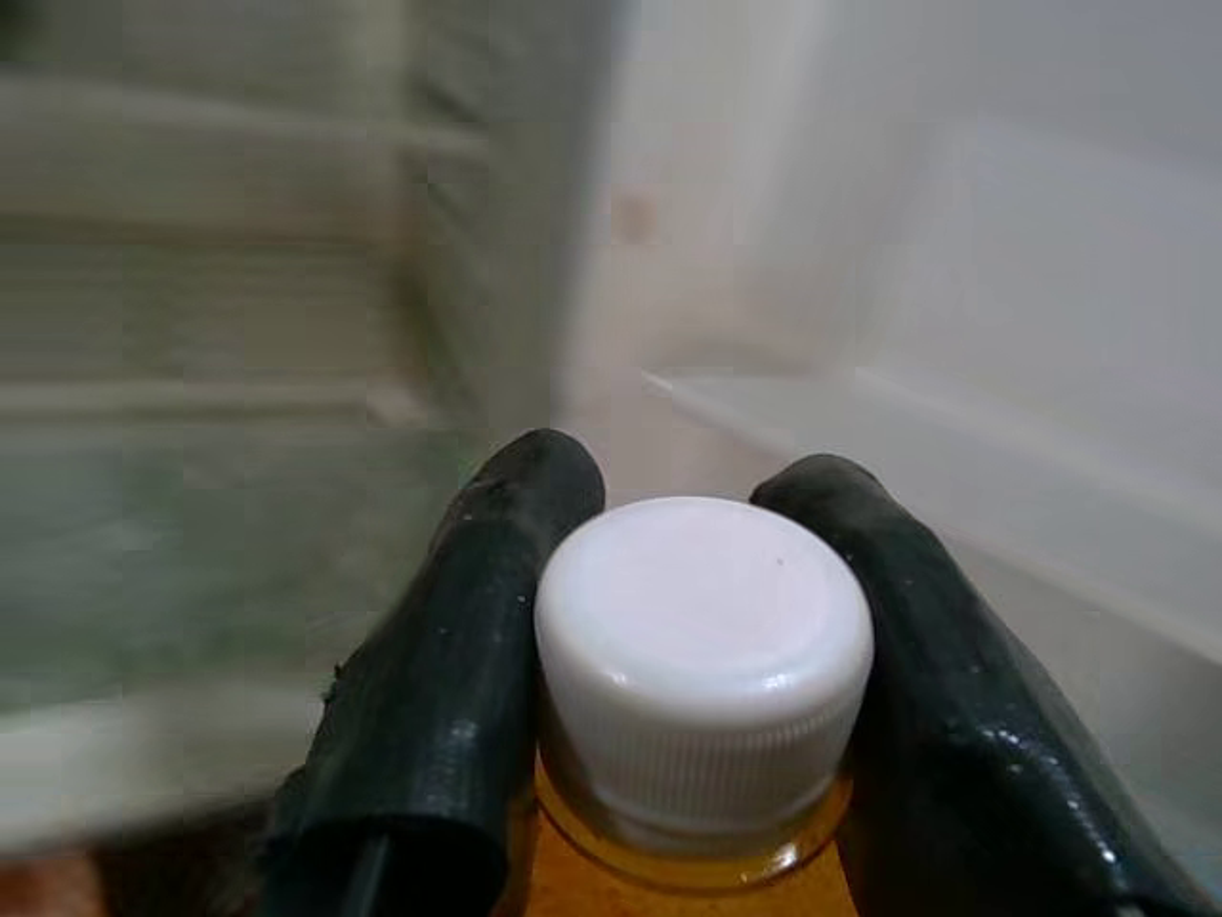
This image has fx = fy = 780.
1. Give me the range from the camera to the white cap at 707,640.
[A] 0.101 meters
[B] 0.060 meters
[B]
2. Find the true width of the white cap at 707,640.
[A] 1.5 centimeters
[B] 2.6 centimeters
[B]
